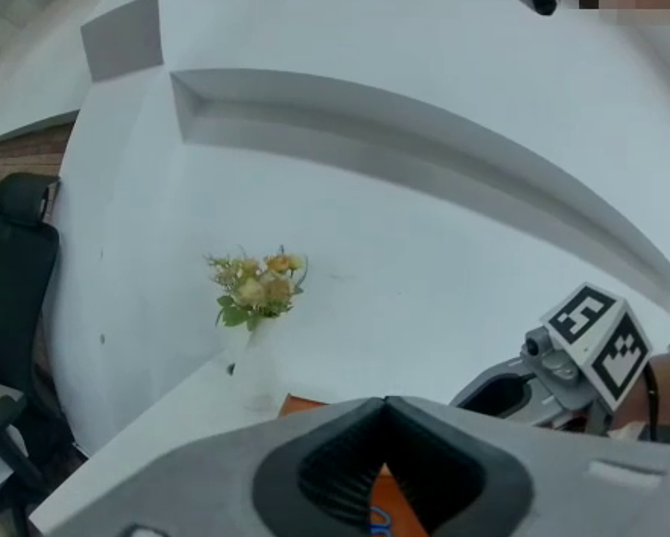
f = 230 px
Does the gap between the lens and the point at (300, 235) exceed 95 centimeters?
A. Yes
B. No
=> B.
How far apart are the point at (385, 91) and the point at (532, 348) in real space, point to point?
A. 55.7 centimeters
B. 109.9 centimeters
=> A.
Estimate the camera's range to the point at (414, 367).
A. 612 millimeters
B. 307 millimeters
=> A.
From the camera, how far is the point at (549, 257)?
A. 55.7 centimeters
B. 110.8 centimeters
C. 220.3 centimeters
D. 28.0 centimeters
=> A.
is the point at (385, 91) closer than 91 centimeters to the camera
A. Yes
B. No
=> A.
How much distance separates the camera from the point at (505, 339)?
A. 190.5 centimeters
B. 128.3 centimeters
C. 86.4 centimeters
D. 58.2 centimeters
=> D.
